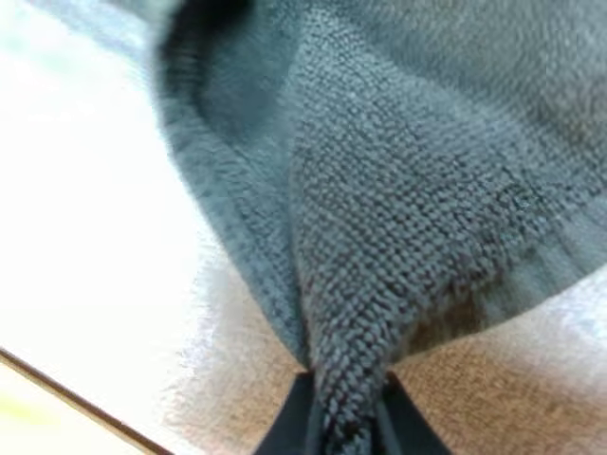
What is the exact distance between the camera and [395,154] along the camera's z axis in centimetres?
13.9

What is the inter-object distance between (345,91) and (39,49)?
8.5 centimetres

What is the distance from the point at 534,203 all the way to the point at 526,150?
1.3cm

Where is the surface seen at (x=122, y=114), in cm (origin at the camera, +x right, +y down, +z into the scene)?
(-5.1, -3.3, 15.7)

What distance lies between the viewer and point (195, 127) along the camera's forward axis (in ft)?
0.512

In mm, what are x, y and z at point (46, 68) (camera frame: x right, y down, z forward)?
(-72, -46, 159)

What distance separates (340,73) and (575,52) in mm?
58

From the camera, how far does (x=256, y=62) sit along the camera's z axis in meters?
0.156

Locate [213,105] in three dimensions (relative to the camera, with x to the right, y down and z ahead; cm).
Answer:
(-2.6, -3.5, 15.7)

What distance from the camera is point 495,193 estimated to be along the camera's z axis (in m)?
0.135

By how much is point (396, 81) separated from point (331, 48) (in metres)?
0.019

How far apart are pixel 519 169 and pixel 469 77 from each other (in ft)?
0.090

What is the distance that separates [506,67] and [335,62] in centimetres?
4.3

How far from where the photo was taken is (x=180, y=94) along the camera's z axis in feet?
0.514

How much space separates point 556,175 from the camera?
0.138 m

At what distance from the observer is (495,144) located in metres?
0.140

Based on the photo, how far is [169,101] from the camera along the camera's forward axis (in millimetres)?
156

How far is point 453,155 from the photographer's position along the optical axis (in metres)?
0.138
